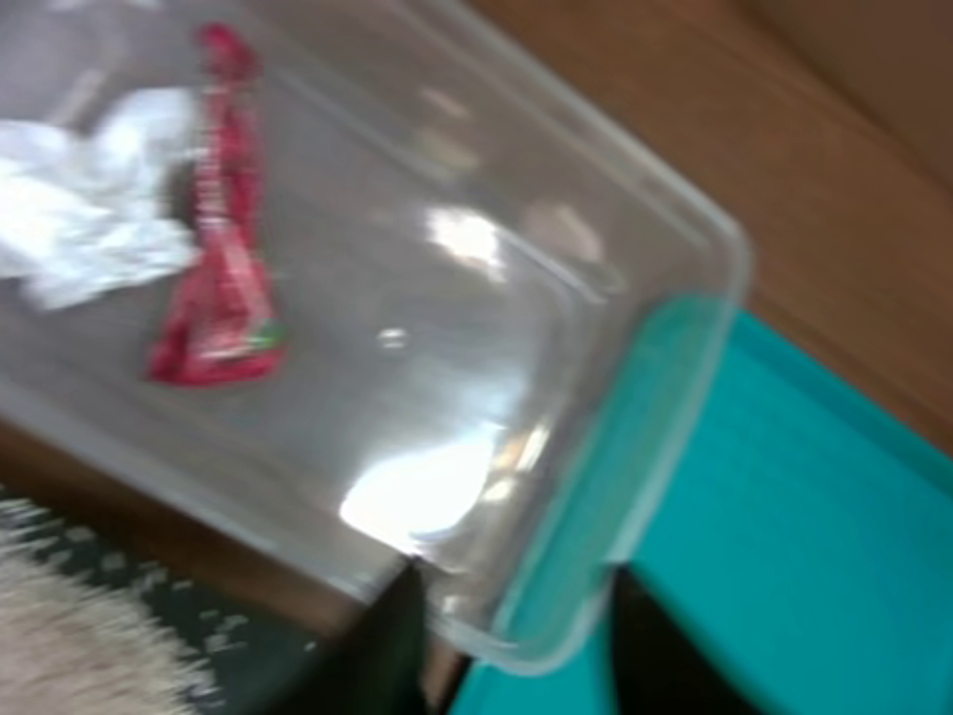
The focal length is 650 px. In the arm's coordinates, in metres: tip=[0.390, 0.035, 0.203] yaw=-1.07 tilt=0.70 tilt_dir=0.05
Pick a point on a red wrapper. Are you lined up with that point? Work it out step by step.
Red wrapper: pixel (215, 348)
Spot straight below the gripper: (357, 505)
Gap right in the image ≈ -0.061 m
Gap up in the image ≈ 0.063 m
Image right, in the arm's axes = (cos(yaw), sin(yaw)) = (cos(-1.07), sin(-1.07)) = (0.480, -0.877)
Image up, in the arm's axes = (-sin(yaw), cos(yaw)) = (0.877, 0.480)
Move = gap right × image right + gap up × image up = -0.061 × (0.480, -0.877) + 0.063 × (0.877, 0.480) = (0.026, 0.084) m
Goal = tip + move = (0.390, 0.035) + (0.026, 0.084) = (0.416, 0.119) m
Distance to move = √(0.026² + 0.084²) = 0.088 m
Lined up (within 0.02 m)? 0.088 ≥ 0.02, so no
